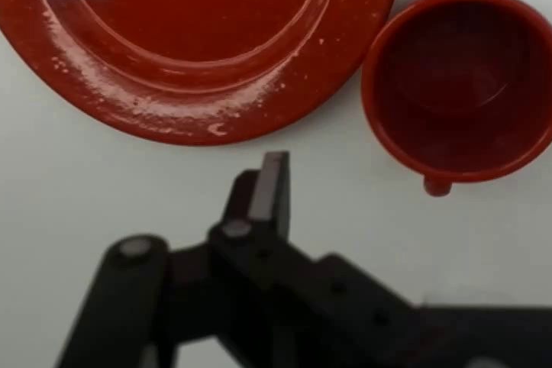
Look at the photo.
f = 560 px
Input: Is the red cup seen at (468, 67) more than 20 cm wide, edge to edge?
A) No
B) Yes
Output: A) No
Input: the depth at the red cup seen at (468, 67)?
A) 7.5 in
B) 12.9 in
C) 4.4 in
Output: B) 12.9 in
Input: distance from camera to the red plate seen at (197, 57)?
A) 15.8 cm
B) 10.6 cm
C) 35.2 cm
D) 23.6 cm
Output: C) 35.2 cm
